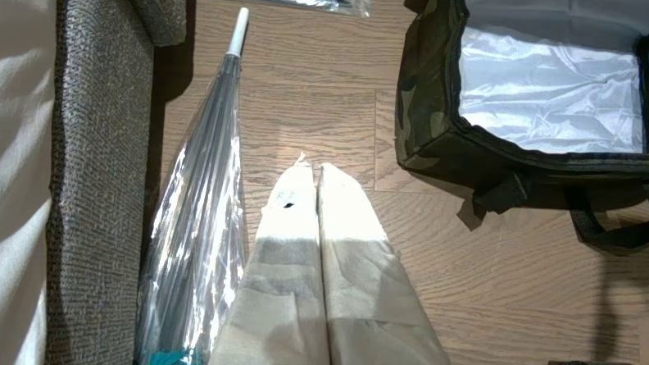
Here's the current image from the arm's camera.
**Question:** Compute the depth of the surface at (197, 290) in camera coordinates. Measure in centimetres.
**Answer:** About 56.1 centimetres

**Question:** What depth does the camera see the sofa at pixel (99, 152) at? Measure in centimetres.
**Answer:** About 38.3 centimetres

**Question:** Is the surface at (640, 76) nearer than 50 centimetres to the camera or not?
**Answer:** No

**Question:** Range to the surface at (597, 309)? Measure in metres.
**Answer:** About 0.677 metres

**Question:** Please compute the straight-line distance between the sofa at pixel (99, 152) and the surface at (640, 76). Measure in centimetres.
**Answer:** About 68.6 centimetres

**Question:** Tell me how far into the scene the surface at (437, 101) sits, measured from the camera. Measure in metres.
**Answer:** About 0.574 metres

